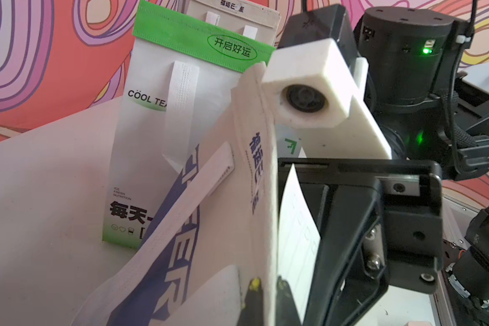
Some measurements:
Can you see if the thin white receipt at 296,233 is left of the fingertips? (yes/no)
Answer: No
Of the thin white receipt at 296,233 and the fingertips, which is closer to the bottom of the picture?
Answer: The fingertips
